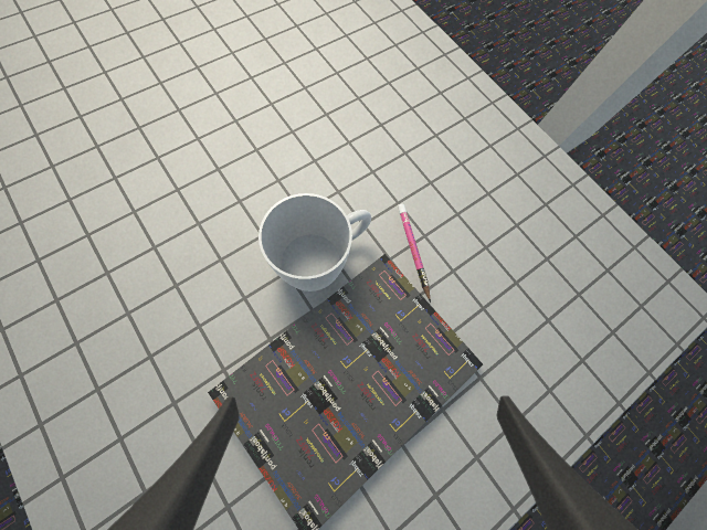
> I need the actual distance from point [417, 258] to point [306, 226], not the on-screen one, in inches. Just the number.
5
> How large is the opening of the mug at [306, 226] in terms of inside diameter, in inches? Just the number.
3
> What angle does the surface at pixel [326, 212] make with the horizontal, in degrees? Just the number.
87
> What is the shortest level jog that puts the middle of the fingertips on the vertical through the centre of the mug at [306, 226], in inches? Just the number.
5
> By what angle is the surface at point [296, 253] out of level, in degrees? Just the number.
0
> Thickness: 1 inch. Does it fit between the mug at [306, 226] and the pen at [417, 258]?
Yes.
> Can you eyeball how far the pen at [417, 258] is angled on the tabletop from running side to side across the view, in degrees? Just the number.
77
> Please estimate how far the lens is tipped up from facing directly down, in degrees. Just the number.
18
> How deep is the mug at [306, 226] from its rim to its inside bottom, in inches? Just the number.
3
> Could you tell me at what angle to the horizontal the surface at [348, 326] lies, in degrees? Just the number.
0
